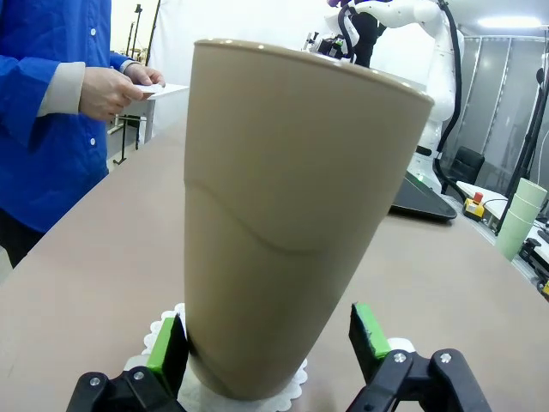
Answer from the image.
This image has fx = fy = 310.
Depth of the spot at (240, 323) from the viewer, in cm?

10.6 cm, roughly.

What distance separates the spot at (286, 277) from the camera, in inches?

3.7 in from the camera.

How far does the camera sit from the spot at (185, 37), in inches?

Somewhere near 81.7 in.

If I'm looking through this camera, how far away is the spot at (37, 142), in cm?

The depth is 41.0 cm.

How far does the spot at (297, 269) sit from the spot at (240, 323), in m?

Somewhere around 0.031 m.

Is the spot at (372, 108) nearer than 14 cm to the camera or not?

yep

